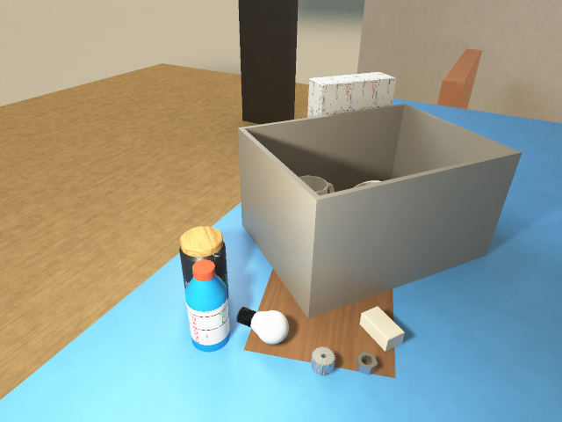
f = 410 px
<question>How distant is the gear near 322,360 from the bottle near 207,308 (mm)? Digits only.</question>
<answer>174</answer>
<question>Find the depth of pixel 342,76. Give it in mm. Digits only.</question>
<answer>891</answer>
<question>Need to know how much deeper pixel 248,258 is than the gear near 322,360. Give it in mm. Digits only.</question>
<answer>228</answer>
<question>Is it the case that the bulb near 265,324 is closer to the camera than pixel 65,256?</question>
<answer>Yes.</answer>
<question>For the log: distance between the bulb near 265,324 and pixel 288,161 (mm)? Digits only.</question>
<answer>374</answer>
